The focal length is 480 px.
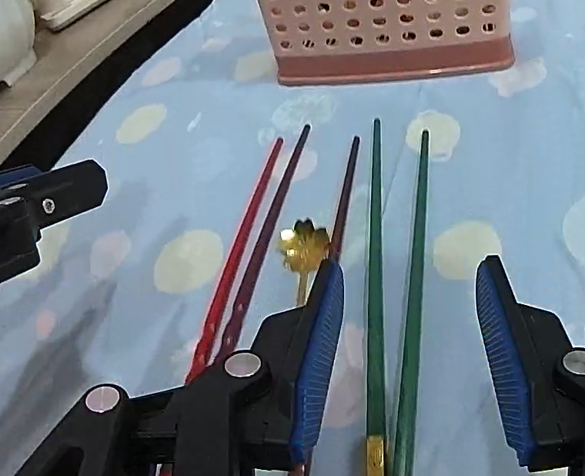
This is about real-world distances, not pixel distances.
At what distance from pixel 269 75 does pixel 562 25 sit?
0.249m

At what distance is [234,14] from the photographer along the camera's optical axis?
19.65 inches

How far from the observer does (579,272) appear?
0.189 m

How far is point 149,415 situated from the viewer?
83mm

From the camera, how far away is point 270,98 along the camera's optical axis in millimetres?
363

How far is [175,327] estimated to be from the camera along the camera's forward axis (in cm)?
25.1

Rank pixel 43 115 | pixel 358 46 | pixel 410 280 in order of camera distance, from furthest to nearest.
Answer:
pixel 43 115, pixel 358 46, pixel 410 280

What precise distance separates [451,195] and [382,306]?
0.074 metres

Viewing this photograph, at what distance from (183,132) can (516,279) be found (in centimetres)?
27.3

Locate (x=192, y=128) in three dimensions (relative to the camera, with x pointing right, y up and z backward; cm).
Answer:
(-8.1, 8.3, -36.8)

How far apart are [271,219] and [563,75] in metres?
0.216

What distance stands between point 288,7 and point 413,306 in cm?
22.9

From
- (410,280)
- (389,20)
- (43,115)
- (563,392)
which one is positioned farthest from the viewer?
(43,115)

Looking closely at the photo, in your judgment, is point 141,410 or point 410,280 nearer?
point 141,410

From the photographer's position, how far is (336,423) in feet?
0.625

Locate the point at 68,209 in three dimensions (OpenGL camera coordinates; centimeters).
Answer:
(-8.6, 0.7, -16.8)

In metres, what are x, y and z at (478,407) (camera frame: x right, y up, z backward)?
(0.069, -0.070, -0.173)

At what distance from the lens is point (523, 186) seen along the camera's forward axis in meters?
0.230

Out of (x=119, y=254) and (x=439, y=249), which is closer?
(x=439, y=249)

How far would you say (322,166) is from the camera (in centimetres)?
29.3

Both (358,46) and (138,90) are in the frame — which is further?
(138,90)

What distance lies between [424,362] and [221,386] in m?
0.134

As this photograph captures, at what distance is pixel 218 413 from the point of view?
7.5 centimetres
